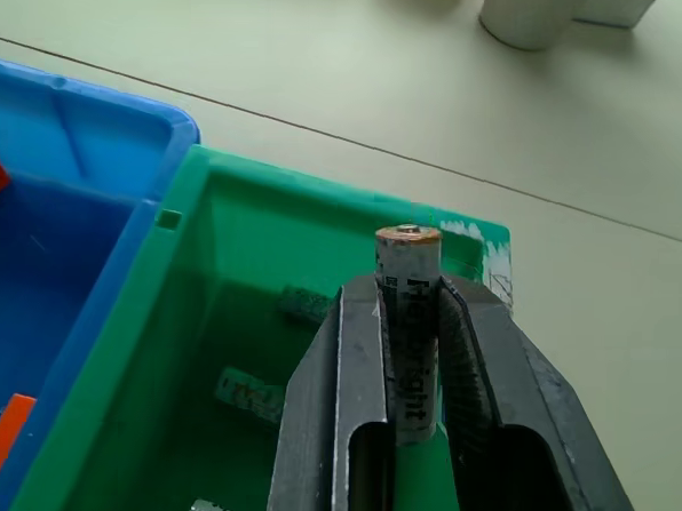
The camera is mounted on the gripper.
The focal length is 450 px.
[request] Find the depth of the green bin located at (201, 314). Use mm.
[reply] Its depth is about 195 millimeters.
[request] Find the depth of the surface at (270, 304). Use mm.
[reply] Its depth is about 209 millimeters.
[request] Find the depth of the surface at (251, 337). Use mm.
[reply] Its depth is about 200 millimeters.
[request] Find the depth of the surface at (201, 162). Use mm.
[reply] Its depth is about 157 millimeters.
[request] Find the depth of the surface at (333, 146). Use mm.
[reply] Its depth is about 286 millimeters.
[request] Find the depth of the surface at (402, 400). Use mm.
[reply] Its depth is about 98 millimeters.
